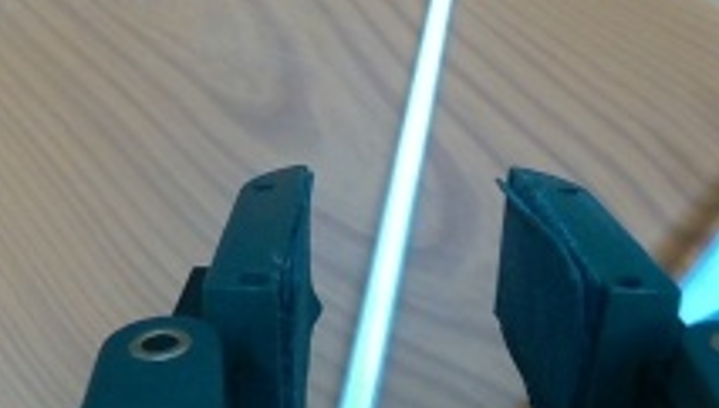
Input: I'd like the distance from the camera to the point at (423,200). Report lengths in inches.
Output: 7.4 in.
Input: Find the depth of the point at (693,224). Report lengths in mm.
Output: 194 mm.
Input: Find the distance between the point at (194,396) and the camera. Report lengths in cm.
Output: 6.3 cm.
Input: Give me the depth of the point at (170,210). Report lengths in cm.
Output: 17.7 cm.
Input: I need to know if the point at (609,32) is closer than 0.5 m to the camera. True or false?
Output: True.
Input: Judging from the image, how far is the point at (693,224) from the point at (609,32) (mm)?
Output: 65 mm.
